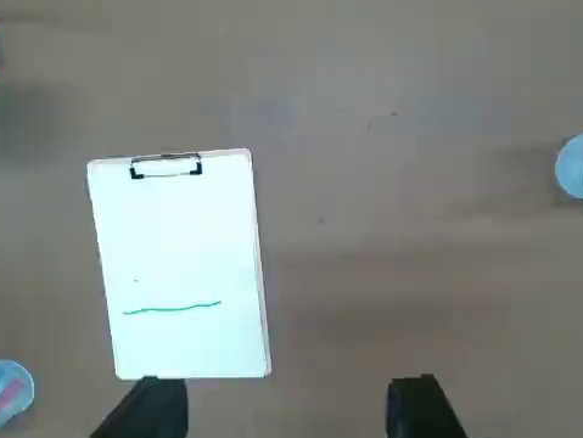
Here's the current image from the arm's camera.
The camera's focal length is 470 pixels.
Question: How far away does pixel (20, 218) sit from the point where this was shot, in centimeters?
Answer: Pixel (20, 218) appears at a camera distance of 66.4 cm.

Question: Measure pixel (435, 155) to pixel (149, 189), straight line. Measure in centimeters.
Answer: The real-world distance between pixel (435, 155) and pixel (149, 189) is approximately 37.1 cm.

Question: From where this photo was taken, how far away is pixel (491, 117), in centimeters?
Answer: Pixel (491, 117) appears at a camera distance of 56.8 cm.

Question: How far into the scene is pixel (435, 155), counting from the camera, in centimeters?
Answer: Seen from the camera, pixel (435, 155) lies at a depth of 58.2 cm.

Question: Please estimate how far pixel (450, 212) lies from pixel (20, 218). Measure in centimeters.
Answer: A straight line from pixel (450, 212) to pixel (20, 218) would be 57.8 cm long.

Question: Please report the distance between the lens and pixel (149, 189). Measure in centimeters.
Answer: From where the picture was taken, pixel (149, 189) is about 63.1 cm away.

Question: Taking 80 cm as the threshold, is pixel (450, 212) beyond it from the camera?
Answer: no

